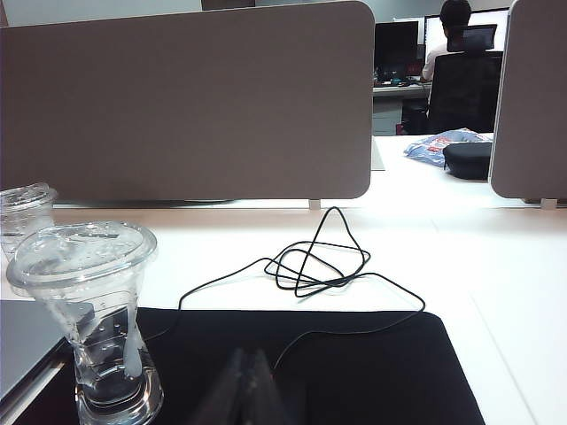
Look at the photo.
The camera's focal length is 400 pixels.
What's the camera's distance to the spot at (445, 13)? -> Around 3019 millimeters.
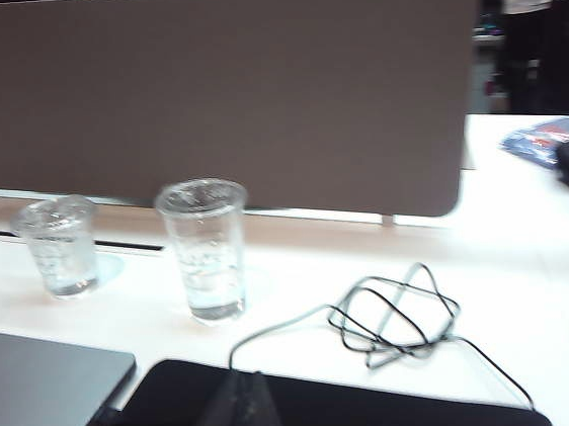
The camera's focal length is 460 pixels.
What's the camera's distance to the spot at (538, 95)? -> Around 2694 millimeters.
